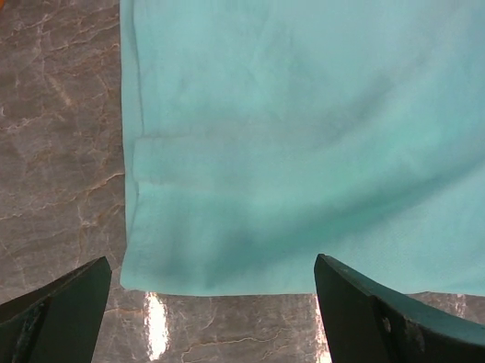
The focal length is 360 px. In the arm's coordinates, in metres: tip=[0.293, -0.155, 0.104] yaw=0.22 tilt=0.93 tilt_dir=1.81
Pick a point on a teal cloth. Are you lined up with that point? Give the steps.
Teal cloth: at (298, 129)
Where the gripper would land if lowered straight down: (215, 257)
Gap right in the image ≈ 0.056 m
Gap up in the image ≈ 0.085 m
Image right, in the arm's axes = (cos(yaw), sin(yaw)) = (cos(0.22), sin(0.22)) = (0.976, 0.218)
Image up, in the arm's axes = (-sin(yaw), cos(yaw)) = (-0.218, 0.976)
Move = gap right × image right + gap up × image up = 0.056 × (0.976, 0.218) + 0.085 × (-0.218, 0.976) = (0.036, 0.095) m
New position = tip + move = (0.293, -0.155) + (0.036, 0.095) = (0.329, -0.060) m
Length of the move = √(0.036² + 0.095²) = 0.102 m
Lined up (within 0.02 m)? 0.102 ≥ 0.02, so no
